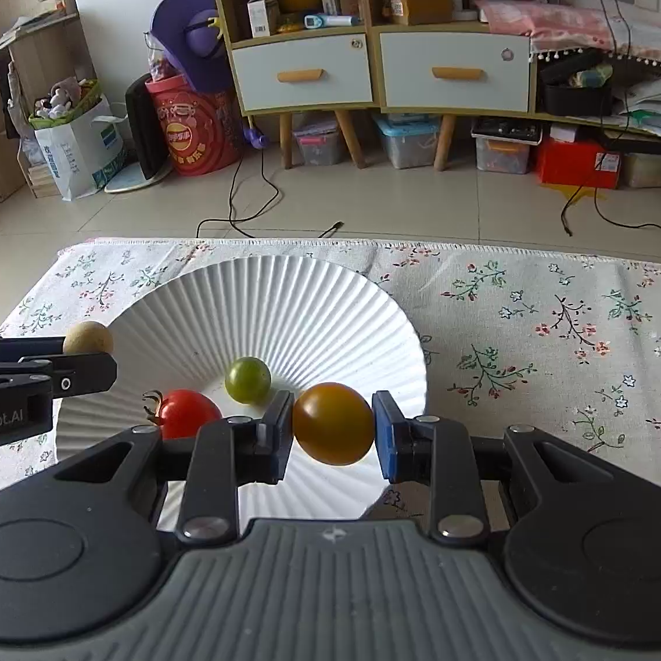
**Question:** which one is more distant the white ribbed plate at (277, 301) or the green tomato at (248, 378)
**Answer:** It's the white ribbed plate.

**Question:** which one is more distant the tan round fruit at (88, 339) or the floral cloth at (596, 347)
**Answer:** It's the floral cloth.

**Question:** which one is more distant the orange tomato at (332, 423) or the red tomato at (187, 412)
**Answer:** It's the red tomato.

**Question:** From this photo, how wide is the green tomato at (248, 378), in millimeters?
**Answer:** My estimate is 27 mm.

